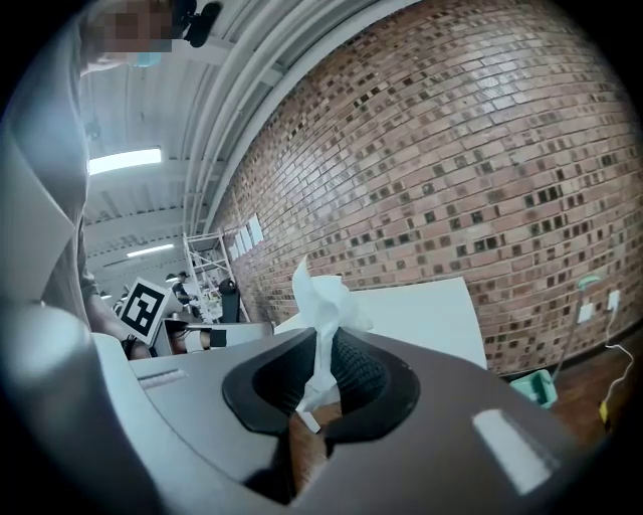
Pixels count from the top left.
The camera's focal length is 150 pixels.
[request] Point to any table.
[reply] (423,312)
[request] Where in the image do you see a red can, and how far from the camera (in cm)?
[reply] Not visible
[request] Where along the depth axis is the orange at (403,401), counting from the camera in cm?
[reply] Not in this picture
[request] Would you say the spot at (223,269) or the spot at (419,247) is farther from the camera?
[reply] The spot at (223,269)
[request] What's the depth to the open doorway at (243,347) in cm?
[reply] No open doorway in view
